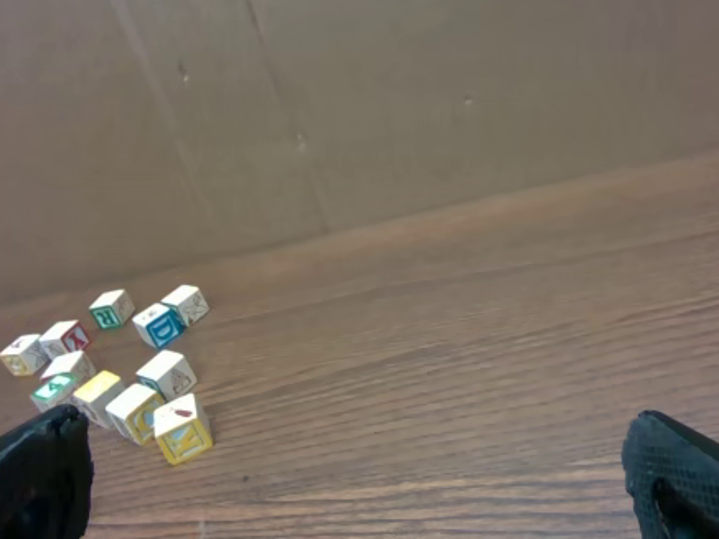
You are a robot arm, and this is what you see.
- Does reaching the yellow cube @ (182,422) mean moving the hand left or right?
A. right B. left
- B
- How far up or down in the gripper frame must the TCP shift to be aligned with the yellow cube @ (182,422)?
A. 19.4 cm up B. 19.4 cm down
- B
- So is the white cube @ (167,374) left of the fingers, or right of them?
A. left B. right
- A
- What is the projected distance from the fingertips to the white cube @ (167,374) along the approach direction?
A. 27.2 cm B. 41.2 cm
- A
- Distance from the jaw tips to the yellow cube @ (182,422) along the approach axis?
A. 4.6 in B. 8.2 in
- B
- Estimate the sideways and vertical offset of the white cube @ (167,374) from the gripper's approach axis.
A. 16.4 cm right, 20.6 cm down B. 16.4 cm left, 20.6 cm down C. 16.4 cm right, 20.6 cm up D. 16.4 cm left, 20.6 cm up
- B
